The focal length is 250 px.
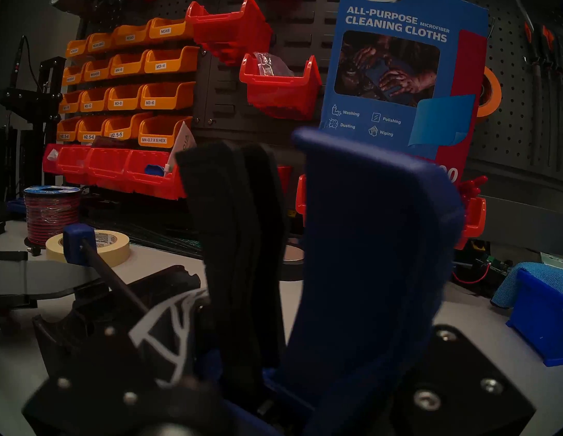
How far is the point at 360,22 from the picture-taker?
0.839ft

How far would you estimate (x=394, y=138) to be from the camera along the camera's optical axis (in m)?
0.28

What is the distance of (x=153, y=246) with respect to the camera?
40.7cm

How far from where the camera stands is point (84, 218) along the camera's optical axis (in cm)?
47.6

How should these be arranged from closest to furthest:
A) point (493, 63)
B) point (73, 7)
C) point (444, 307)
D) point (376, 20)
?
1. point (376, 20)
2. point (444, 307)
3. point (493, 63)
4. point (73, 7)

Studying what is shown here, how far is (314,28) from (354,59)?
0.27 m

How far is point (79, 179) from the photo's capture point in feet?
1.46

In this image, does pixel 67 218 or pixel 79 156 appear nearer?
pixel 67 218

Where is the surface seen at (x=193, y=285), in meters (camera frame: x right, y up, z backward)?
(-0.072, -0.055, -0.200)

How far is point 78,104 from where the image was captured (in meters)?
0.53

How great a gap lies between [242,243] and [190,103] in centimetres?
55.4

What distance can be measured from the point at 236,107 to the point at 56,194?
0.37 meters

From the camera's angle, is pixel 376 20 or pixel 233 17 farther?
pixel 233 17

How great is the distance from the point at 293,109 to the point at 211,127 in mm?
239

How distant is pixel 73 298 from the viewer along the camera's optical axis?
0.23 meters

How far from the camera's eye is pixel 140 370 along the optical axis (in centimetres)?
5.9

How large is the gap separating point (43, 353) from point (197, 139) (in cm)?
51.6

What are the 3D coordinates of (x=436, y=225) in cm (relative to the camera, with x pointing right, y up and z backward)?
(3.1, -0.2, -4.8)

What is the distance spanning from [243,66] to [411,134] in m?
0.25

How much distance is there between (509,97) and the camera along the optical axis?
0.39 m

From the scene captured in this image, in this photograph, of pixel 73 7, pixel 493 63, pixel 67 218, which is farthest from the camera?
pixel 73 7

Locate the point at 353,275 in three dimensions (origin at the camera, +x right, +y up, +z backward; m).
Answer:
(0.018, -0.014, -0.061)
